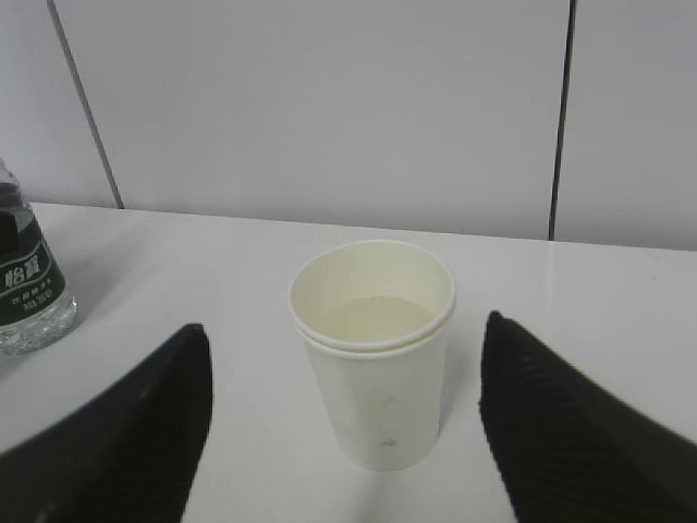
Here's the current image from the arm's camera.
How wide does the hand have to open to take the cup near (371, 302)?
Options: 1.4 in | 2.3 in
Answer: 2.3 in
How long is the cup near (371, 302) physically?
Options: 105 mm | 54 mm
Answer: 105 mm
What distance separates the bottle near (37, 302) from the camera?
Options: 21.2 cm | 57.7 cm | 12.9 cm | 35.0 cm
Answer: 35.0 cm
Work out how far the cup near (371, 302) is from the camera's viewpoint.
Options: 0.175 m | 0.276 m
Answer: 0.276 m
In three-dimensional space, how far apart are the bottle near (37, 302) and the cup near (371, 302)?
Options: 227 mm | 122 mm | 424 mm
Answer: 227 mm
